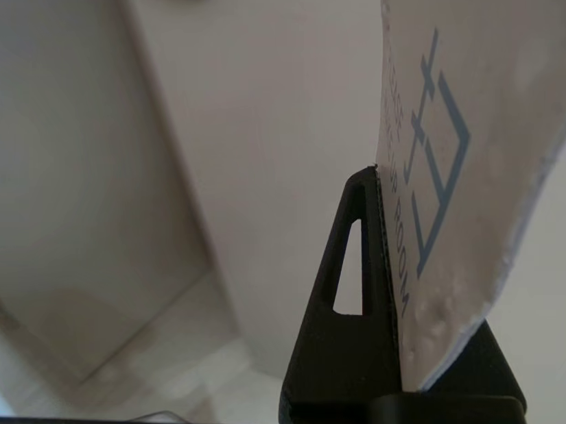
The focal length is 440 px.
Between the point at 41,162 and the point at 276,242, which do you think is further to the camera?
the point at 41,162

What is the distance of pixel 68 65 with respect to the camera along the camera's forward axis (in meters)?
0.78

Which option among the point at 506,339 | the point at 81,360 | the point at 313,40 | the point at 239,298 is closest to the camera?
the point at 313,40

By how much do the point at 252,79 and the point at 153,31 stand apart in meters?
0.10

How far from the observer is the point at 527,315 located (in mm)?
467

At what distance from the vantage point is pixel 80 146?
85.0 cm

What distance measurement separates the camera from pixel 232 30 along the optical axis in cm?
36.7

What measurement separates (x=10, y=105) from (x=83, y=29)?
0.558 feet

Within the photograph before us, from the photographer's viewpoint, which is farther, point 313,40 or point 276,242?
point 276,242

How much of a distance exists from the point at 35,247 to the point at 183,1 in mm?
650

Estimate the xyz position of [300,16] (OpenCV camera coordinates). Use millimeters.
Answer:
(13, -147, 331)

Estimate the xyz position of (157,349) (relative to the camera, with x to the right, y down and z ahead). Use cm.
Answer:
(-29.3, 32.5, 108.7)

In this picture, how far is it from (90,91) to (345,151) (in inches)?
23.54

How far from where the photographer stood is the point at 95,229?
3.065ft

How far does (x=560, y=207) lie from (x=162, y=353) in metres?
0.95

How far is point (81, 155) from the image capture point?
0.86 metres

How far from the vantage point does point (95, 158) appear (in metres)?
0.88

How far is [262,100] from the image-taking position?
407 mm

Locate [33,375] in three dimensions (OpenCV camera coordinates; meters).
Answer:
(-0.582, 0.385, 1.114)

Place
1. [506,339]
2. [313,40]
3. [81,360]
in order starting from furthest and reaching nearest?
[81,360]
[506,339]
[313,40]

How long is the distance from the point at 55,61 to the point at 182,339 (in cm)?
65.5

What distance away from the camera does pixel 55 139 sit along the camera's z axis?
0.81 meters

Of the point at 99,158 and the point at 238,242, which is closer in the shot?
the point at 238,242
